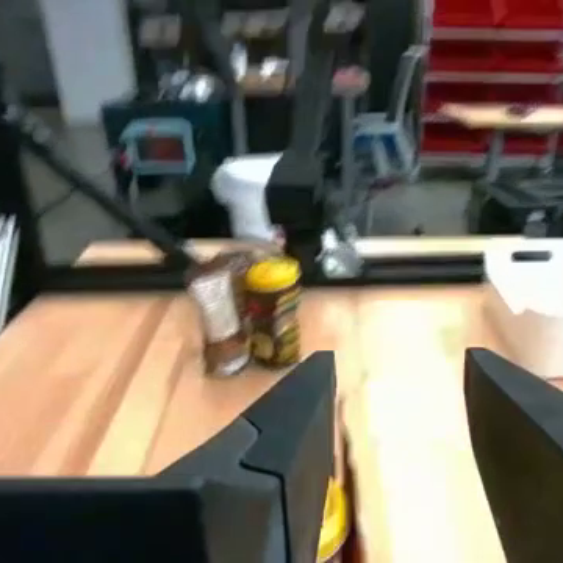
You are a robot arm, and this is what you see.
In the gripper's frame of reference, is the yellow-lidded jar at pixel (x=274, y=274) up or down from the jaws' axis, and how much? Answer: down: 0.108 metres
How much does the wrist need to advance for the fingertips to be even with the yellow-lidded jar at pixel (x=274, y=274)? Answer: 0.366 metres
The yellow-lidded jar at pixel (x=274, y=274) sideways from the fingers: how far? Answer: left: 0.082 metres
